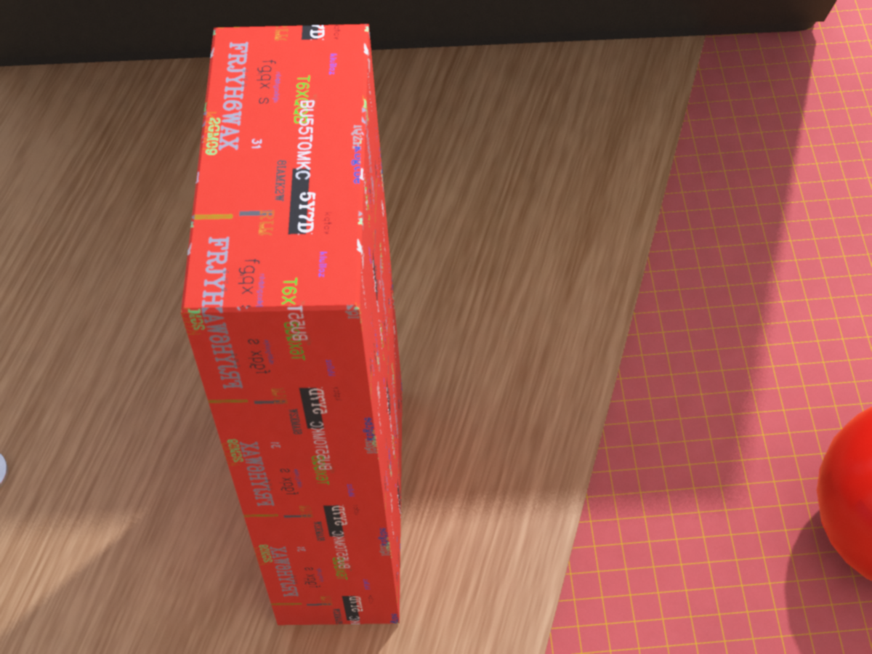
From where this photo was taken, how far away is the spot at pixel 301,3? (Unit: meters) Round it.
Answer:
0.55 metres
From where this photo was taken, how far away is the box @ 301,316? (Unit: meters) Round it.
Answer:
0.31 metres
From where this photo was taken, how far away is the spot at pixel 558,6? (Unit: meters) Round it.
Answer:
0.56 metres
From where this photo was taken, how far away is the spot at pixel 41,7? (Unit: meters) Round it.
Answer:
0.54 metres
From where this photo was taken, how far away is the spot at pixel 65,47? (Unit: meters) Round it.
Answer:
0.58 metres
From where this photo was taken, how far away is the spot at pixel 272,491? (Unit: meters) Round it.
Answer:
0.38 metres
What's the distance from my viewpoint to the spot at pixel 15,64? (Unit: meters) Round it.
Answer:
0.59 metres
